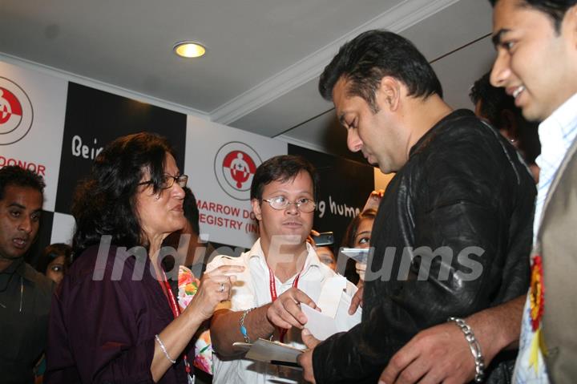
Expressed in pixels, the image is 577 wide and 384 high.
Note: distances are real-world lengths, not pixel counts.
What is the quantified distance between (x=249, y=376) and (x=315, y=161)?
12.5ft

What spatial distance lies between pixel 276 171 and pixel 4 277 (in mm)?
1782

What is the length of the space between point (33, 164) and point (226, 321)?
261cm

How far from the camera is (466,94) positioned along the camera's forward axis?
5719 millimetres

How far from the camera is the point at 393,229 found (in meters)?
1.65

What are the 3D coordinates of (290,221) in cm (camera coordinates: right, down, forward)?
(1, 15, 318)

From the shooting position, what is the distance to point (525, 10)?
4.72 feet

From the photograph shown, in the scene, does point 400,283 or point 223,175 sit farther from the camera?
point 223,175

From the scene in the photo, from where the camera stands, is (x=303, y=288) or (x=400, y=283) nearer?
(x=400, y=283)

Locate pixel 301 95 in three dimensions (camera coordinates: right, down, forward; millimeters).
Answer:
(115, -833, 5520)

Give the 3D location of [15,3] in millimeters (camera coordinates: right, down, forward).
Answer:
(-1910, -1318, 4457)

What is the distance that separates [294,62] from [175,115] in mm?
1155

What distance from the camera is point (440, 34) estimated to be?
15.1 feet

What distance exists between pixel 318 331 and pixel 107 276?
772 millimetres

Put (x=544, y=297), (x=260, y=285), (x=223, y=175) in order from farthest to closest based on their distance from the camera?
(x=223, y=175)
(x=260, y=285)
(x=544, y=297)

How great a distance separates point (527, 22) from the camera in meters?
1.43

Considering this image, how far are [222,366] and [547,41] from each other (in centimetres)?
214

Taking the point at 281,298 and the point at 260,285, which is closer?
the point at 281,298

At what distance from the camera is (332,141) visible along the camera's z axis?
657cm

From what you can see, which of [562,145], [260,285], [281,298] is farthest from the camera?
[260,285]

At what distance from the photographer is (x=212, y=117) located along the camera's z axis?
237 inches

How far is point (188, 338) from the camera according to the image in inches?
87.9

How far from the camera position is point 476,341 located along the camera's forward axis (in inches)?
55.2
